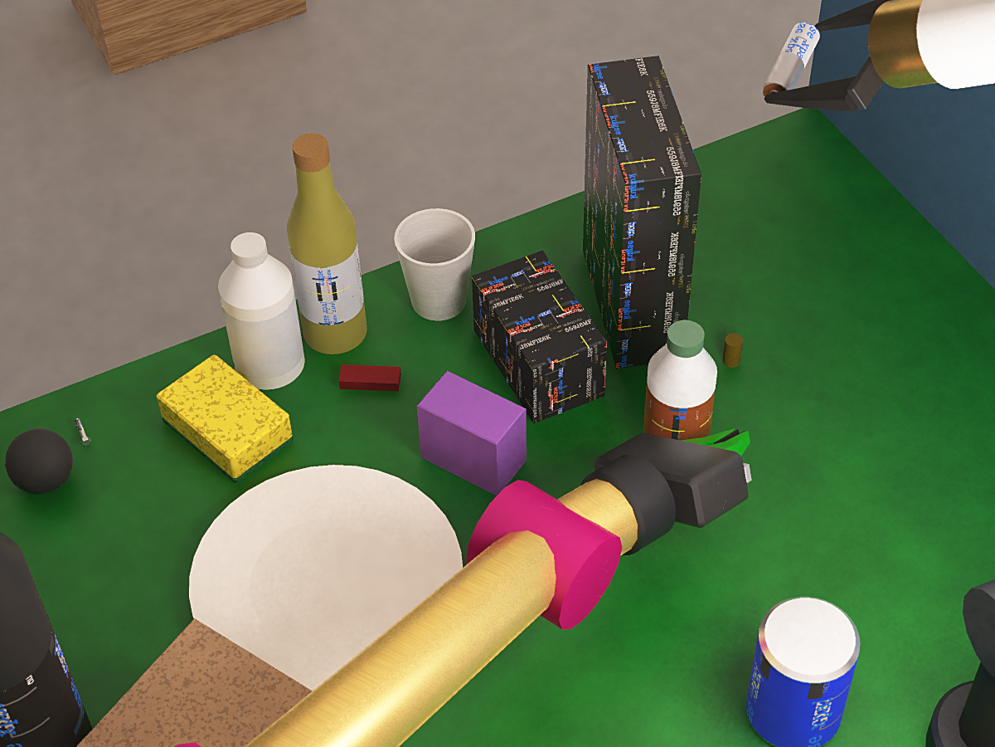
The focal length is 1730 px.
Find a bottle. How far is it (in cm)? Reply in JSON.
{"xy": [260, 314], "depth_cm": 150.3}
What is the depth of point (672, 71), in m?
2.847
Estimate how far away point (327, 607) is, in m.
1.420
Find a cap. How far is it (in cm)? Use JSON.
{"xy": [732, 350], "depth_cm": 156.7}
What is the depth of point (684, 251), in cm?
148.2
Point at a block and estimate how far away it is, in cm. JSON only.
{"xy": [472, 432], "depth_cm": 144.8}
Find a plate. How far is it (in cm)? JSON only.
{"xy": [320, 566], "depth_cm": 144.6}
